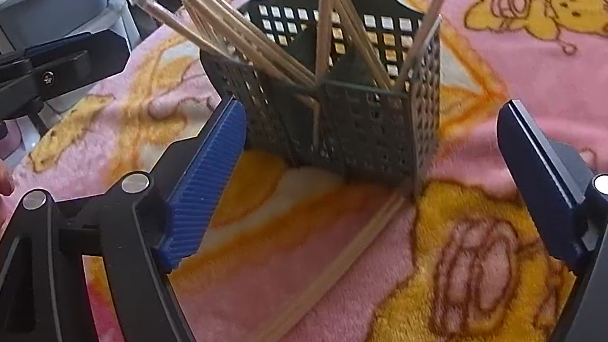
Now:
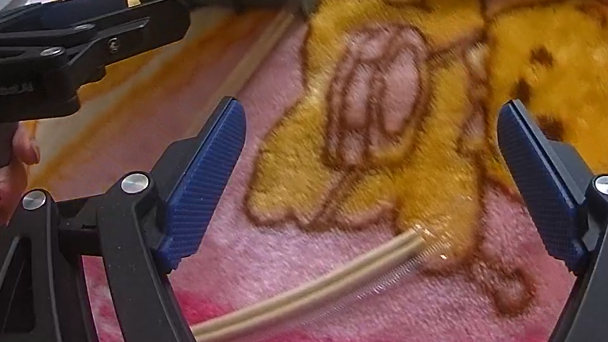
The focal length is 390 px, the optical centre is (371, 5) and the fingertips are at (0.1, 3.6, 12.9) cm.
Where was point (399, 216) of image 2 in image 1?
out of view
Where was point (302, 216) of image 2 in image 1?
out of view
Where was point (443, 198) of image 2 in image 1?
out of view
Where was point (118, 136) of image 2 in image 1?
[226, 278]
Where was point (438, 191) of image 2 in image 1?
out of view
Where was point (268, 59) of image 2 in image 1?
[381, 236]
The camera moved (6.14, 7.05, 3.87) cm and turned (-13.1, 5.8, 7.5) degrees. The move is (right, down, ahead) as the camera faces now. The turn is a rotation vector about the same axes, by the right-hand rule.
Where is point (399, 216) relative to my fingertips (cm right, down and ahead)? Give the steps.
In image 1: out of view, so can't triangulate
Estimated depth ~ 15.1 cm
Right of the camera ~ 1.2 cm
Down from the camera ~ 9.2 cm
Offset = (right, down, depth) - fingertips = (1.2, 9.2, 15.1) - (0.1, 3.6, 12.9) = (1.1, 5.6, 2.2) cm
Is that point where the fingertips would close? no
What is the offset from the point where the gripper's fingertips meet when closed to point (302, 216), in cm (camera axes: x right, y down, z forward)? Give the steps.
In image 1: out of view, so can't triangulate
Estimated depth ~ 15.8 cm
Right of the camera ~ -3.2 cm
Down from the camera ~ 9.7 cm
Offset = (right, down, depth) - fingertips = (-3.2, 9.7, 15.8) - (0.1, 3.6, 12.9) = (-3.3, 6.1, 2.9) cm
Is that point where the fingertips would close? no
